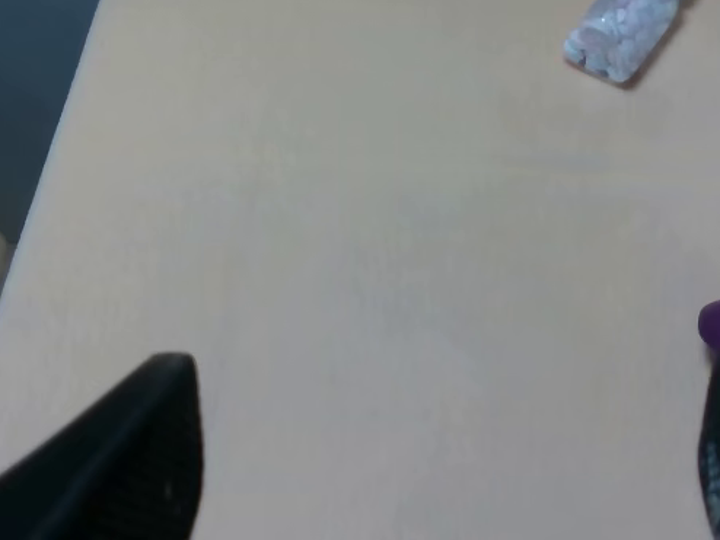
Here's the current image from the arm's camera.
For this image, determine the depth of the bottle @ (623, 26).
16.8 inches
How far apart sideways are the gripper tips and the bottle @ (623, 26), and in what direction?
3.7 inches right
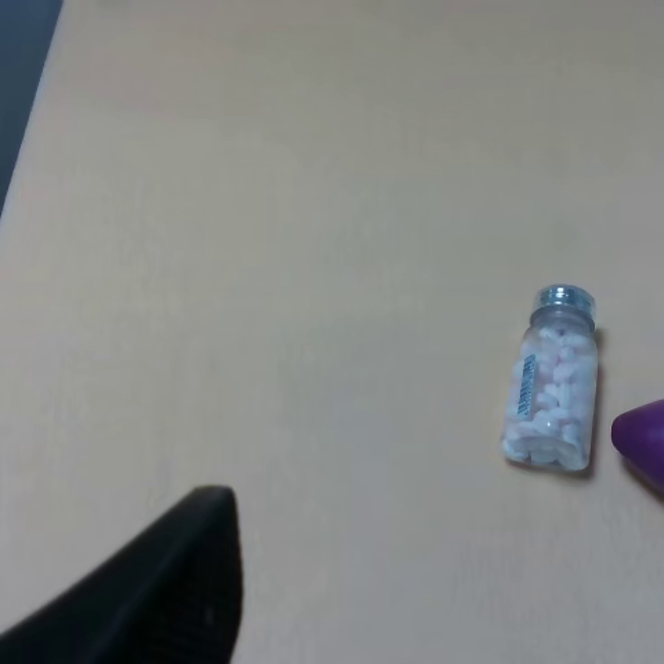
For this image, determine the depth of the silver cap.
15.2 inches
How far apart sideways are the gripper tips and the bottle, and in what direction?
1.6 inches right
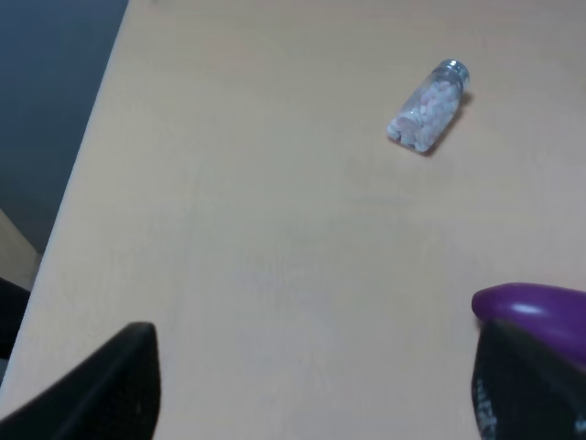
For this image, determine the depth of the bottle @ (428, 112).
16.9 inches
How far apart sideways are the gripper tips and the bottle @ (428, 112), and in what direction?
3.9 inches right
